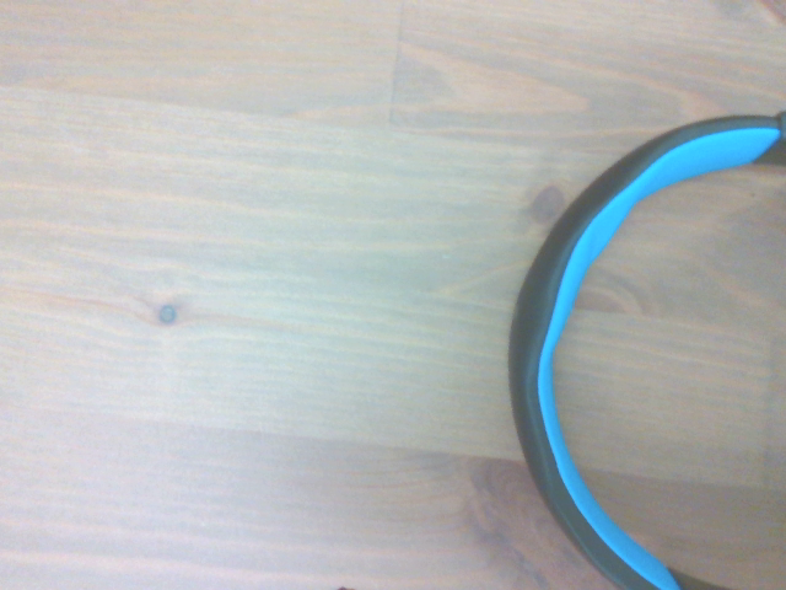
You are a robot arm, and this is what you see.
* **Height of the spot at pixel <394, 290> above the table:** 0 mm.
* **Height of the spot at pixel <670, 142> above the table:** 34 mm.
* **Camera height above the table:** 216 mm.
